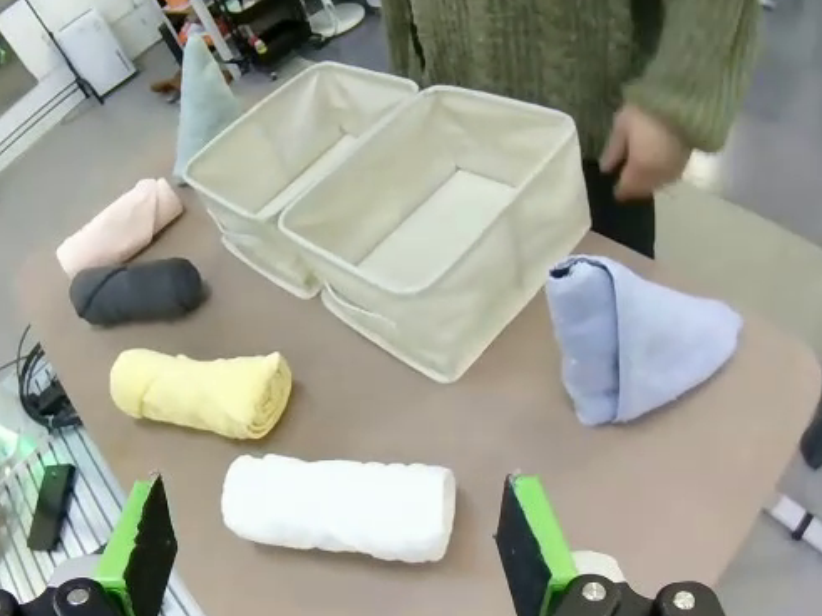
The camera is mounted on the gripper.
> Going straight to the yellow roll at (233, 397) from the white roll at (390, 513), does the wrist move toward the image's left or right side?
left
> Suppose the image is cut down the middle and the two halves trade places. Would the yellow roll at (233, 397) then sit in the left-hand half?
no
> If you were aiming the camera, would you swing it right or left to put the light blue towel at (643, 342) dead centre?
right
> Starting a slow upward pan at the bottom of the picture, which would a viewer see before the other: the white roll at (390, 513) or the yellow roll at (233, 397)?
the white roll
